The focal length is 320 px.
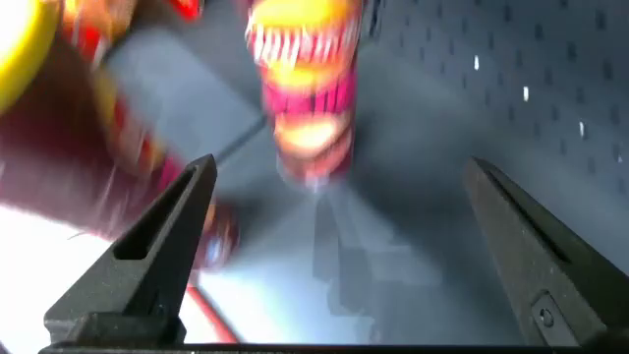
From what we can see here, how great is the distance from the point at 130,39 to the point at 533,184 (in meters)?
0.418

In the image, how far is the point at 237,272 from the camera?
0.246 m

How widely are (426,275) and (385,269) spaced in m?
0.030

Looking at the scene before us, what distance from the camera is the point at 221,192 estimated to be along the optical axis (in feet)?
0.899

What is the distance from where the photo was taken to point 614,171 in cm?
26.0

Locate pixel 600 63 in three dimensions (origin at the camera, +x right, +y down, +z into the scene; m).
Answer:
(0.195, -0.078, 0.222)

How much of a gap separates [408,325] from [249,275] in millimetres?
120

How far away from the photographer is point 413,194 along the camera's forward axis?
26.8 centimetres

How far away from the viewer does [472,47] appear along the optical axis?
0.278 metres

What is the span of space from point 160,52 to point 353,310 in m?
0.315

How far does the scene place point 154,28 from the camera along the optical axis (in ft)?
1.170

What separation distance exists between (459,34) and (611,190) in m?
0.178

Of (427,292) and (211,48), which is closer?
(427,292)

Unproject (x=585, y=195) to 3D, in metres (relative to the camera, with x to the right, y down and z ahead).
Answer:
(0.222, 0.014, 0.265)

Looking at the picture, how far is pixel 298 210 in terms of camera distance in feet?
0.867

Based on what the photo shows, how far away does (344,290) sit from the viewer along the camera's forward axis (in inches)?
9.39

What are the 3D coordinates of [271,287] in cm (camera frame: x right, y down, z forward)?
(-3.0, 8.1, 24.1)

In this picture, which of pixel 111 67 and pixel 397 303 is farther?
pixel 111 67

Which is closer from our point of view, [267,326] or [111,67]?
[267,326]

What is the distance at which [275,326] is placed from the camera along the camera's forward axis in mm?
229

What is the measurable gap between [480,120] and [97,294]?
31.0cm
